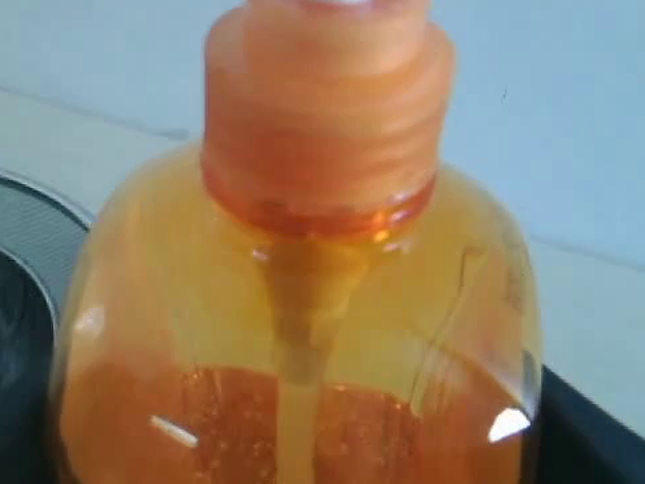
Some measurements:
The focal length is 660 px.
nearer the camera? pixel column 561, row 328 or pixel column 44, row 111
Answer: pixel column 561, row 328
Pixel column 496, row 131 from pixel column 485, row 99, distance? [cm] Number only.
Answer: 2.4
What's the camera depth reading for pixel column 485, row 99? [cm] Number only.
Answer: 41.1
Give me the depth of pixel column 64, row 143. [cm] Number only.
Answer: 42.6
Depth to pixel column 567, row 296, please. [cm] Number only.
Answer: 41.1
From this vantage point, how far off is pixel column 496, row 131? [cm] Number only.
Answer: 42.4
